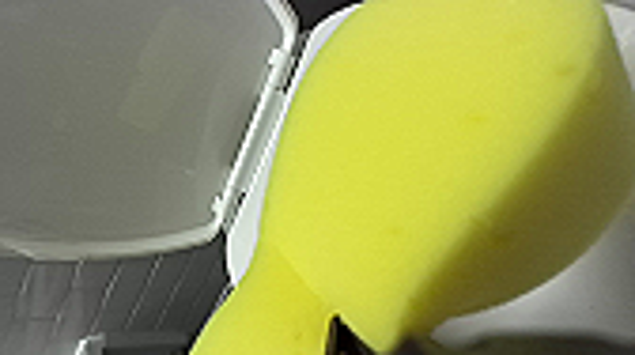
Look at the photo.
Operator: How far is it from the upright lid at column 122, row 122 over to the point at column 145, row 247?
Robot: They're about 140 millimetres apart.
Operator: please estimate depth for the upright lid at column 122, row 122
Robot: Maybe 345 millimetres.
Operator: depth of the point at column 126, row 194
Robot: That's 359 millimetres.
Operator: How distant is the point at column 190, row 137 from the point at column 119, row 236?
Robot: Just about 134 millimetres.
